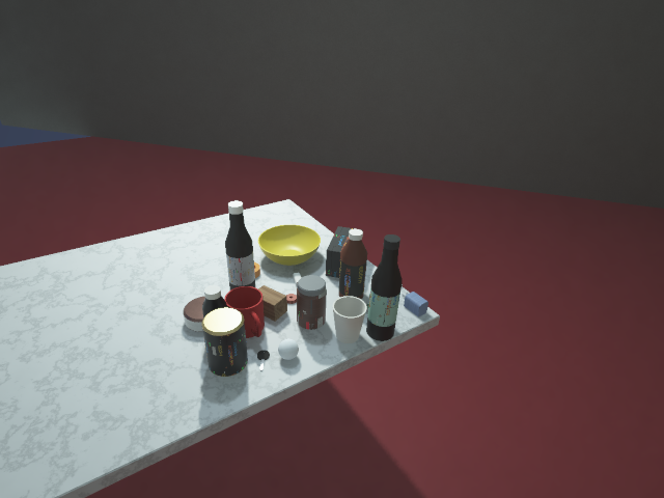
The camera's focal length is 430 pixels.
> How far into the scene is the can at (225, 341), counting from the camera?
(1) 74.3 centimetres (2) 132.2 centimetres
1
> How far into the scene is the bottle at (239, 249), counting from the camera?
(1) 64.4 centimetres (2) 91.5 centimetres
2
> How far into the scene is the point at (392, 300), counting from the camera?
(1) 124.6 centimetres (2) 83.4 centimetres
2
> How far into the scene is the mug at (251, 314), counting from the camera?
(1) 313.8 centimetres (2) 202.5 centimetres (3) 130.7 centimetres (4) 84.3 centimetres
4
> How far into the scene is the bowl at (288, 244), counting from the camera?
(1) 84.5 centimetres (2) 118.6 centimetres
2
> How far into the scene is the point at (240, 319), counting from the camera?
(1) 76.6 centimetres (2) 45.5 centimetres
1
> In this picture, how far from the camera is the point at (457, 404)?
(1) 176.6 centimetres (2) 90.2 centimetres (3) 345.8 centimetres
1
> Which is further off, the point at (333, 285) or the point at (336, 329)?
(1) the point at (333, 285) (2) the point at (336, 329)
1
